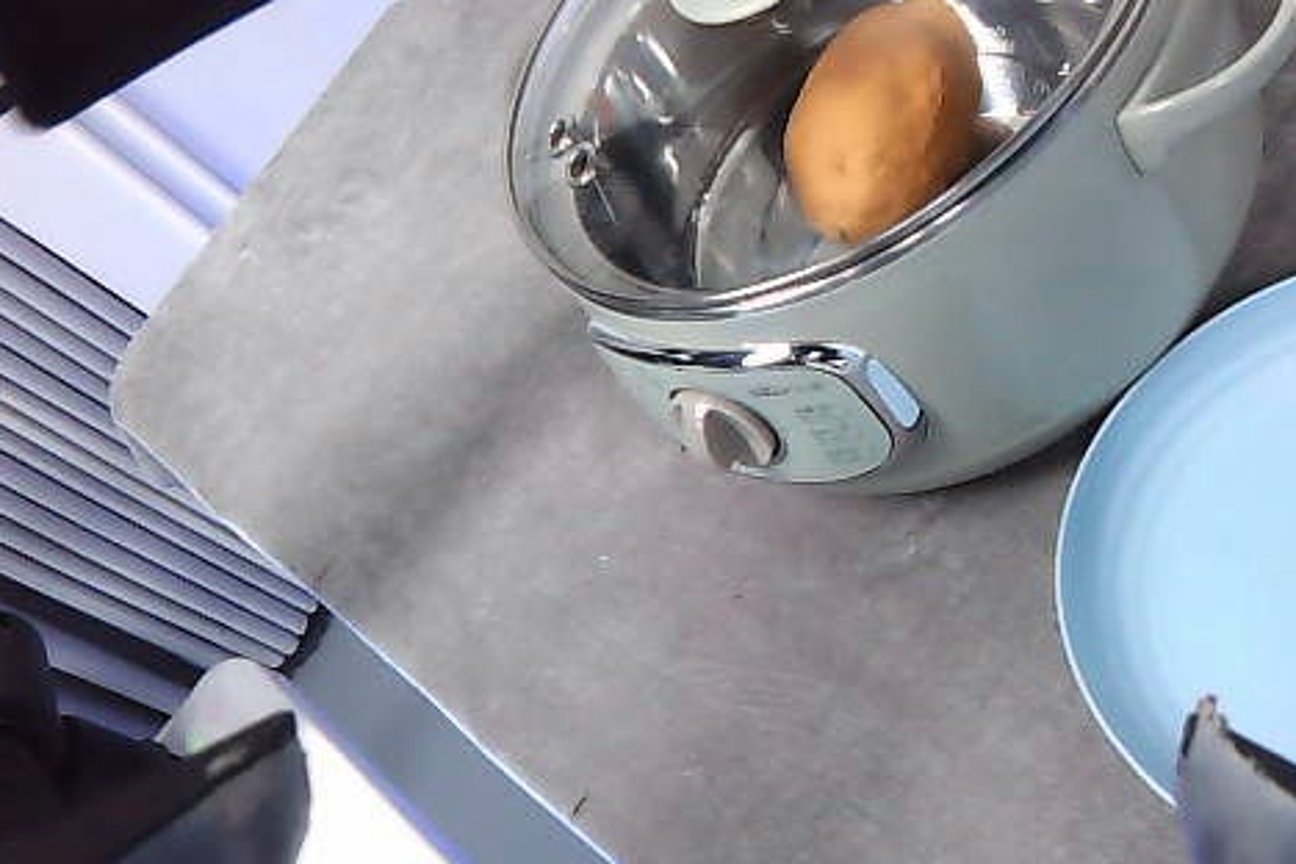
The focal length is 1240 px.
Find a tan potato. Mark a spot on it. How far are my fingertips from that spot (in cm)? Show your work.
Where the fingertips would meet: at (746, 746), depth ≈ 13.4 cm
Tan potato: at (882, 128), depth ≈ 43.0 cm
Forward = object depth − fingertip depth = 43.0 − 13.4 = 29.6 cm
Right of the fingertips ≈ 4.6 cm
Down from the fingertips ≈ -15.6 cm
Straight-line distance = √(forward² + right² + down²) = √(29.6² + 4.6² + (-15.6)²) = 33.8 cm
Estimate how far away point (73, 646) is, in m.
1.576
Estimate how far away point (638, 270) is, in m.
0.449
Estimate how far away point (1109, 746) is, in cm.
39.0
